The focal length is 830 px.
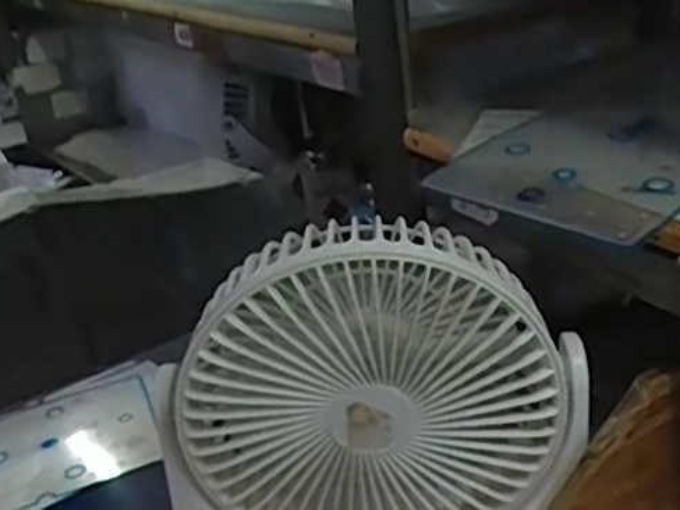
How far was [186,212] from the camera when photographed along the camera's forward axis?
0.75 meters

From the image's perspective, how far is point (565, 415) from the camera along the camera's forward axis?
0.36 meters

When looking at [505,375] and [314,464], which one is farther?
[505,375]

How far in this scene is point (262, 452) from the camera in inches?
14.59

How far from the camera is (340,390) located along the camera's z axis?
0.35 meters

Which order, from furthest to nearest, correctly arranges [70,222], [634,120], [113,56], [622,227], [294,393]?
[113,56] → [70,222] → [634,120] → [294,393] → [622,227]

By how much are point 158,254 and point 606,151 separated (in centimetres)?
47.7

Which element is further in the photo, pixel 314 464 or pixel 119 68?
pixel 119 68

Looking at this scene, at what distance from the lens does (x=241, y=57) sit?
65.1 centimetres

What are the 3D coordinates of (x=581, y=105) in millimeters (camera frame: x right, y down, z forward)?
(130, -81, 443)

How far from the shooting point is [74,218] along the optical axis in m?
0.67

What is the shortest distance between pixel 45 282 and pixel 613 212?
50.5 cm

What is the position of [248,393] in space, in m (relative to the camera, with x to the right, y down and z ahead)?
(-0.038, 0.058, 0.351)

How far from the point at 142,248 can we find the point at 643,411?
50.3cm

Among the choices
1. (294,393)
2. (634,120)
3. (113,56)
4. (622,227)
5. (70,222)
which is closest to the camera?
(622,227)

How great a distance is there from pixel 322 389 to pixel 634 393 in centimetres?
13.2

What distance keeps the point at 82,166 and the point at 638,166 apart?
3.667 ft

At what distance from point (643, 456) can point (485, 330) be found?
0.321ft

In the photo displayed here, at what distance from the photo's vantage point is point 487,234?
1.797 feet

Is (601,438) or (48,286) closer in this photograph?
(601,438)

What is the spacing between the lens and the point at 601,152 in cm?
37.9

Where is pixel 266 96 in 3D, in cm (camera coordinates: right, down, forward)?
(-8.2, -17.8, 94.2)

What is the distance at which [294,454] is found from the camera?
37.3 cm
